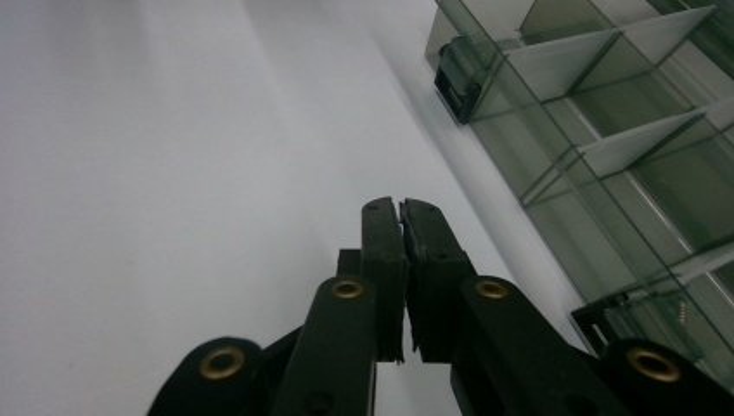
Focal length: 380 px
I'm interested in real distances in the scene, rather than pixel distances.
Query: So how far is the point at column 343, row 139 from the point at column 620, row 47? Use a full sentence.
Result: The vector from the point at column 343, row 139 to the point at column 620, row 47 has a length of 5.1 in.
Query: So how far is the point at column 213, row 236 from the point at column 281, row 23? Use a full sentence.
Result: The vector from the point at column 213, row 236 to the point at column 281, row 23 has a length of 4.9 in.
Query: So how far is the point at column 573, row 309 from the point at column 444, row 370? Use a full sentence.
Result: The vector from the point at column 573, row 309 to the point at column 444, row 370 has a length of 2.3 in.
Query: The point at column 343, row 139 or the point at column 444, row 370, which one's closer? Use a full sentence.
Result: Measured from the camera, the closer of the point at column 444, row 370 and the point at column 343, row 139 is the point at column 444, row 370.
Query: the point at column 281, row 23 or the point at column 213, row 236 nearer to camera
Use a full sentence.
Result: Of the point at column 281, row 23 and the point at column 213, row 236, nearest the camera position is the point at column 213, row 236.
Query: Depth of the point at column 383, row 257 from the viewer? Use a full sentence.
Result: The range from the camera to the point at column 383, row 257 is 3.0 in.
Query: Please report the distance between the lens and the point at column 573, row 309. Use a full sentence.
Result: The distance from the camera to the point at column 573, row 309 is 5.7 in.
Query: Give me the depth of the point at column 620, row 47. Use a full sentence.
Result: The range from the camera to the point at column 620, row 47 is 6.5 in.
